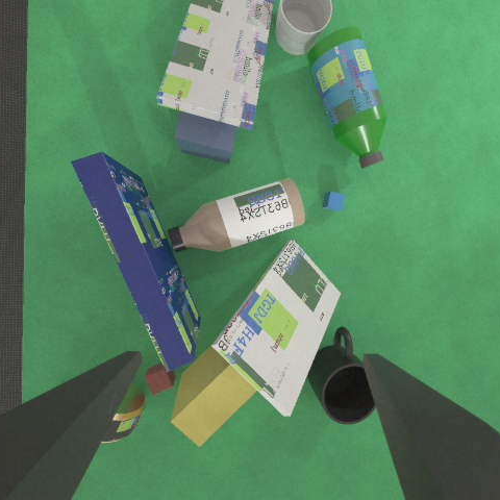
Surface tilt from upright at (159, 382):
90 degrees
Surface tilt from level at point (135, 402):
90 degrees
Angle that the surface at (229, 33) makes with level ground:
27 degrees
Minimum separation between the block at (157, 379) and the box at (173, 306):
5 cm
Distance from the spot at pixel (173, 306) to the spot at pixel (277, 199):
17 cm
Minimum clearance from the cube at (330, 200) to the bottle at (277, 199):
4 cm
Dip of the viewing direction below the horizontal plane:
83 degrees
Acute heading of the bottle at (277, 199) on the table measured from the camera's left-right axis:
18 degrees
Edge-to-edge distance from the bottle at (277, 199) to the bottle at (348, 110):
8 cm
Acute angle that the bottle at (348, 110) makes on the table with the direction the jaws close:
68 degrees
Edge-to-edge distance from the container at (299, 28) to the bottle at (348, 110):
1 cm
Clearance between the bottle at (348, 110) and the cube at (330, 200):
4 cm
